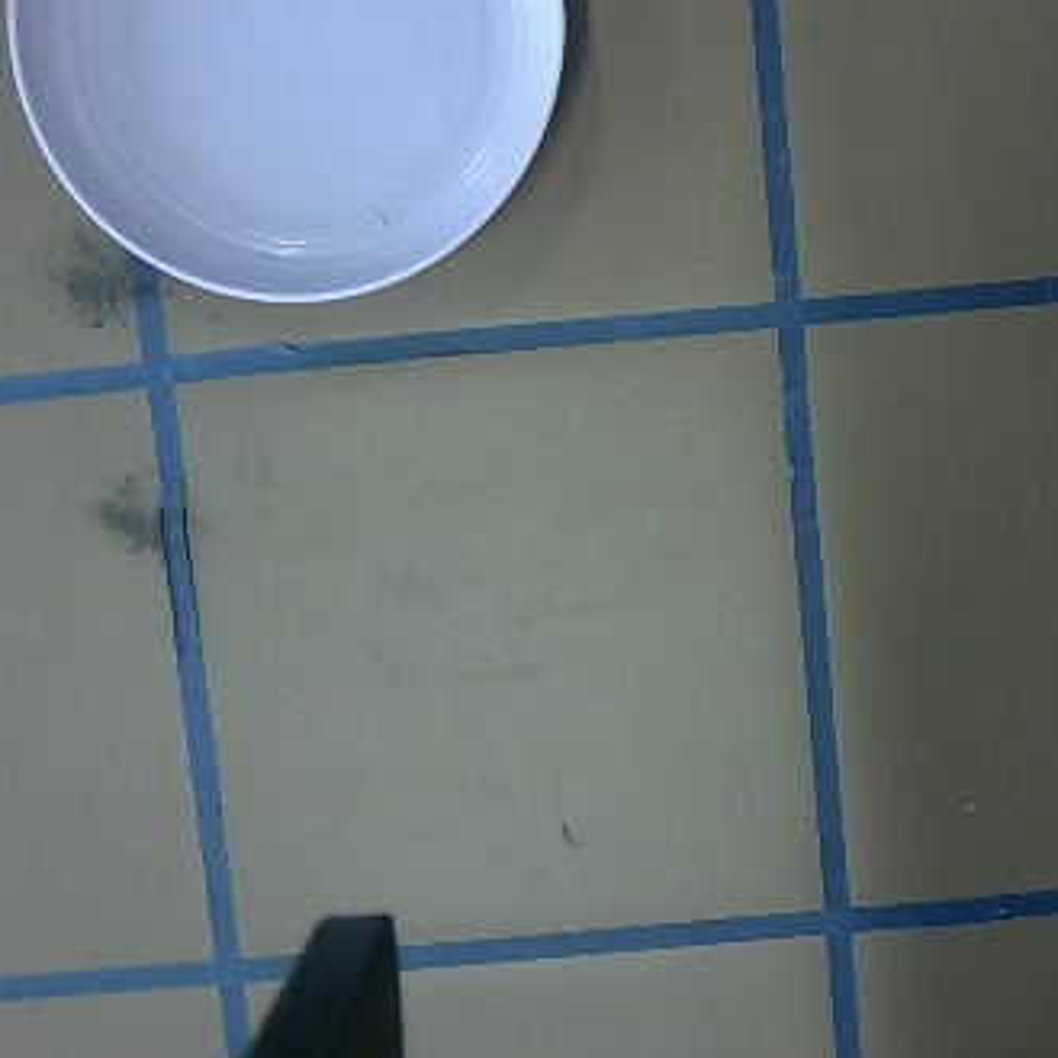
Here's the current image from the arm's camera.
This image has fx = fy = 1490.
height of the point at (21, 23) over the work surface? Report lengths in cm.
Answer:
About 2.5 centimeters
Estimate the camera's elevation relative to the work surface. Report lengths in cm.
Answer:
About 56.3 centimeters
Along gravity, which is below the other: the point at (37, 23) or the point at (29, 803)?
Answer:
The point at (29, 803)
